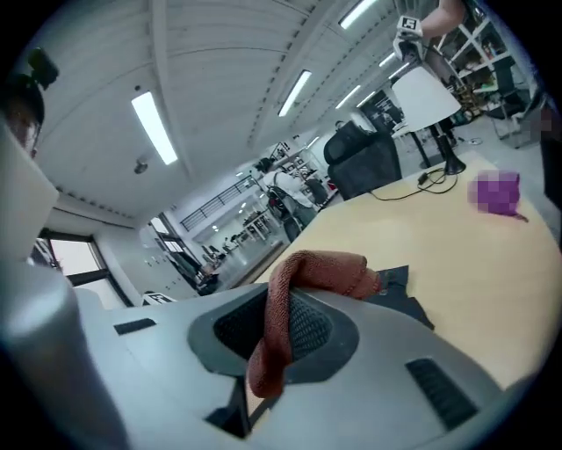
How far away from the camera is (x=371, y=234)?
0.392 m

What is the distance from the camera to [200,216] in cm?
364.1

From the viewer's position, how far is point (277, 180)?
62.37 inches

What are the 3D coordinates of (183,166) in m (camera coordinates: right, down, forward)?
(-2.019, -1.164, 2.338)

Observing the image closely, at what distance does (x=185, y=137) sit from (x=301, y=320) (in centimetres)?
278.3

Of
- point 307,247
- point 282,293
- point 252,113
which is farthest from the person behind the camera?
point 252,113

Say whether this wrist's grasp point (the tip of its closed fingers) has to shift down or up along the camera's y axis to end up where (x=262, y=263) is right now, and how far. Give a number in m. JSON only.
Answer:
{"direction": "down", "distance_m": 0.936}

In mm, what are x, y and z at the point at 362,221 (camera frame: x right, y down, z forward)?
(343, -1, 495)

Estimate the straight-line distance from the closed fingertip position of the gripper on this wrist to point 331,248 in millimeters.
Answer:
449

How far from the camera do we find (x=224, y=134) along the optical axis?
2.428m

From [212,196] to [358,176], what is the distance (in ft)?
12.839

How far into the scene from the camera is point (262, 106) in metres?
2.351

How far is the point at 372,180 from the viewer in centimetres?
64.6

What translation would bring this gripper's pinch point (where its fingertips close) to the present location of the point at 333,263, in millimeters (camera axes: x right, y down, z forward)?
(54, -17, 1)

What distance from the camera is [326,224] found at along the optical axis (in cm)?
73.6

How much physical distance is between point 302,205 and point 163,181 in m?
2.810

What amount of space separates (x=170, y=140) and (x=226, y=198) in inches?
95.87

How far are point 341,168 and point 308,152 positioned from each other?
3482 mm

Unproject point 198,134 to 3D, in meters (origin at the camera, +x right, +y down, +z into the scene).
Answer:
(-1.468, -1.565, 1.923)

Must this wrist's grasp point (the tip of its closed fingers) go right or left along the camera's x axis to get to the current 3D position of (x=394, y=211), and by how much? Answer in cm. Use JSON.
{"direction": "right", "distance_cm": 41.4}

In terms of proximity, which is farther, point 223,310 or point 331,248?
point 331,248

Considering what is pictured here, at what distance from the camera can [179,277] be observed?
226.3 centimetres

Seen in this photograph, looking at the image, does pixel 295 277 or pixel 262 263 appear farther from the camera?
pixel 262 263

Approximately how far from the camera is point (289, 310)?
8.7 cm

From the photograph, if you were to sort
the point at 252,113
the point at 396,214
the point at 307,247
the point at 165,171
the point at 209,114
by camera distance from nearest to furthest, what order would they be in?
the point at 396,214 < the point at 307,247 < the point at 209,114 < the point at 165,171 < the point at 252,113

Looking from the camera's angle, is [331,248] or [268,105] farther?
[268,105]

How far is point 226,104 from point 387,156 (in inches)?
99.62
